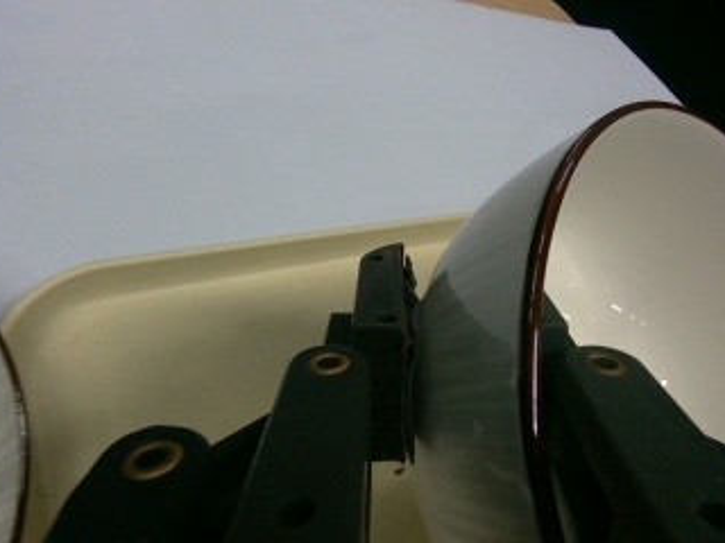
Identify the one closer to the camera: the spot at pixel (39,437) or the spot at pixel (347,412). The spot at pixel (347,412).
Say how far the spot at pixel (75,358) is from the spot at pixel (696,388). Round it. Roughly 21 centimeters.
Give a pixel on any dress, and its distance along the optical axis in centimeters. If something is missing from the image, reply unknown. unknown
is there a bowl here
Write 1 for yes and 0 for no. 1
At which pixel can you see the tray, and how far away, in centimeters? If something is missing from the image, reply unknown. (193,306), 17 centimeters
